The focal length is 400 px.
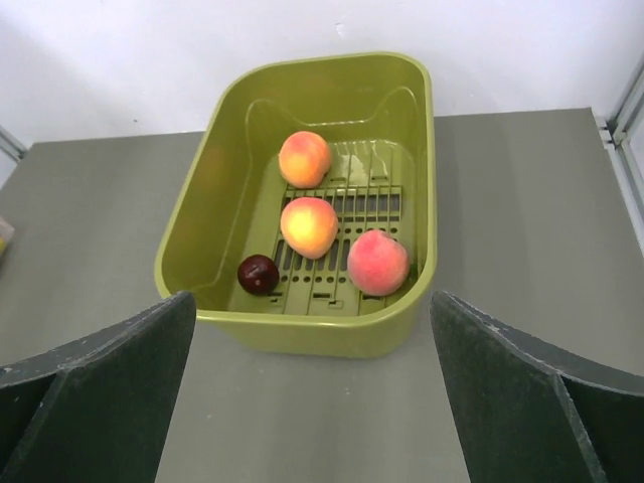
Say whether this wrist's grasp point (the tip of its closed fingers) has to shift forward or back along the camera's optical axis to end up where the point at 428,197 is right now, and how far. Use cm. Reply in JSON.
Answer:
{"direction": "forward", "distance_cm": 22.3}

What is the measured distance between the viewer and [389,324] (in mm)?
351

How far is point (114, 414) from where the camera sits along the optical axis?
90 millimetres

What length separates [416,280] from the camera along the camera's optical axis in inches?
18.35

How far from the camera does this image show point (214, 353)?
0.513 m

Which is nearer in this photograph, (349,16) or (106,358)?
(106,358)

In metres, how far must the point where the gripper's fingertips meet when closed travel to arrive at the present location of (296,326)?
0.195

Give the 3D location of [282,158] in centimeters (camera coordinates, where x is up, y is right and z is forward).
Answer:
(12.4, -5.7, 56.8)

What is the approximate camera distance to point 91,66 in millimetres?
680

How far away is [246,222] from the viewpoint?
571 mm

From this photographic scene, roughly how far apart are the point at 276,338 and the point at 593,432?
1.168 ft

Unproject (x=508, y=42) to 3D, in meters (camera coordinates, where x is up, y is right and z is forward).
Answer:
(0.284, 0.263, 0.548)

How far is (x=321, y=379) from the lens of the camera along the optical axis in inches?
18.38

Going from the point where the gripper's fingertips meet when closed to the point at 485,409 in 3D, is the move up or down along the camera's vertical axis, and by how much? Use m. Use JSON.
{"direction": "down", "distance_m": 0.022}

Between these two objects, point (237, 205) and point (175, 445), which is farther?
point (237, 205)

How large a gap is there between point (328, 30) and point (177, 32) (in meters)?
0.235

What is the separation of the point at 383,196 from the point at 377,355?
233 mm

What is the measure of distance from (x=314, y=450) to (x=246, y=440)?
0.265ft

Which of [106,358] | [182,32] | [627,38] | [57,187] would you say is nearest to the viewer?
[106,358]

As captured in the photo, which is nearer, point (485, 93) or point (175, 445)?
point (175, 445)

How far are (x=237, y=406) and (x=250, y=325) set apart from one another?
0.162 m

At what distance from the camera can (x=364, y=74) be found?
540mm

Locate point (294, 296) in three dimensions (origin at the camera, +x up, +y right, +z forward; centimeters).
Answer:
(-6.7, -3.6, 51.3)

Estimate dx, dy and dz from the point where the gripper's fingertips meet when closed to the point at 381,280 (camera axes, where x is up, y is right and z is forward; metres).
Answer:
(-0.019, 0.071, 0.293)

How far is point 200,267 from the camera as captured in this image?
461 mm

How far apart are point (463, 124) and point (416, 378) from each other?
42.2 cm

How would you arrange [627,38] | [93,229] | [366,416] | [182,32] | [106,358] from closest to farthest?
1. [106,358]
2. [366,416]
3. [627,38]
4. [182,32]
5. [93,229]
